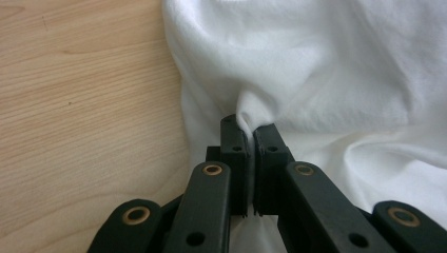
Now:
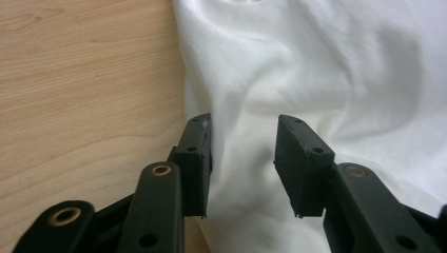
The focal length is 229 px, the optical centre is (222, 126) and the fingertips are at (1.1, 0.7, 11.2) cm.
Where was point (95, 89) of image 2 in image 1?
[67, 123]
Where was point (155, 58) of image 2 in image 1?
[148, 75]
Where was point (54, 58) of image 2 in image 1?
[10, 78]
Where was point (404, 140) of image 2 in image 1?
out of view
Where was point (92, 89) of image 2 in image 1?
[63, 123]
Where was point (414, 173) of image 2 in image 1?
out of view
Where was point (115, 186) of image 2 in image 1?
out of view
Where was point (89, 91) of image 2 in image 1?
[58, 127]
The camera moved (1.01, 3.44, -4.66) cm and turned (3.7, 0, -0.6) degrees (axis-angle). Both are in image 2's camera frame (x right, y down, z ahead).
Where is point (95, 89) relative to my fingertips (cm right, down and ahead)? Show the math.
Same point in image 1: (67, 123)
Lens distortion: small
With the camera's turn undone = (67, 123) rotated by (-3.7, 0, 0.6) degrees = (67, 136)
Shift in y = 136 − 89 = 47 px
Pixels from centre = 136 − 126 = 10 px
Depth = (focal length × move down − pixels from centre × move ahead) ÷ shift = (229 × 3.44 − 10 × (-4.66)) ÷ 47 = (787.76 − (-46.6)) ÷ 47 = 834.36 ÷ 47 = 17.8 cm
Right of the camera = (x − centre x) × depth ÷ focal length = (95 − 222) × 17.8 ÷ 229 = -9.9 cm
Down from the camera = (y − centre y) × depth ÷ focal length = (89 − 126) × 17.8 ÷ 229 = -2.9 cm
Offset = (right, down, depth) − fingertips = (-9.9, -2.9, 17.8) − (1.1, 0.7, 11.2) = (-11.0, -3.6, 6.6) cm
Is that point where the fingertips would close? no
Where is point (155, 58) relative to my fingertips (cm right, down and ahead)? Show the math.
Same point in image 1: (148, 75)
Lens distortion: small
With the camera's turn undone = (148, 75) rotated by (-3.7, 0, 0.6) degrees = (149, 90)
Shift in y = 90 − 58 = 32 px
Pixels from centre = 90 − 126 = -36 px
Depth = (focal length × move down − pixels from centre × move ahead) ÷ shift = (229 × 3.44 − (-36) × (-4.66)) ÷ 32 = (787.76 − 167.76) ÷ 32 = 620 ÷ 32 = 19.4 cm
Right of the camera = (x − centre x) × depth ÷ focal length = (155 − 222) × 19.4 ÷ 229 = -5.7 cm
Down from the camera = (y − centre y) × depth ÷ focal length = (58 − 126) × 19.4 ÷ 229 = -5.8 cm
Offset = (right, down, depth) − fingertips = (-5.7, -5.8, 19.4) − (1.1, 0.7, 11.2) = (-6.8, -6.5, 8.2) cm
Is that point where the fingertips would close? no
